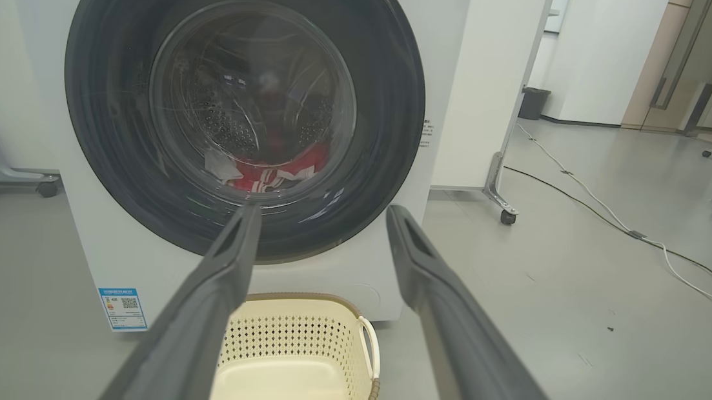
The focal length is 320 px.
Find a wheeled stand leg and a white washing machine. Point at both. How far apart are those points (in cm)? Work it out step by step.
Wheeled stand leg: at (490, 188), depth: about 130.6 cm
White washing machine: at (229, 49), depth: about 46.2 cm
Gap in the image plane: about 84.5 cm
Depth gap = 130.6 - 46.2 = 84.4 cm
Distance = sqrt(gap in the image plane^2 + depth gap^2) = sqrt(84.5^2 + 84.4^2) = 119.4 cm
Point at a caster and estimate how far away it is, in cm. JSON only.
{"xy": [507, 218], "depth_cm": 119.4}
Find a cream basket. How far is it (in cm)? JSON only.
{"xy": [295, 350], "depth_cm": 60.9}
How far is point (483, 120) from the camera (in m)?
1.16
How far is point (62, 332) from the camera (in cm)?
62.5
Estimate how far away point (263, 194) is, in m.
0.53
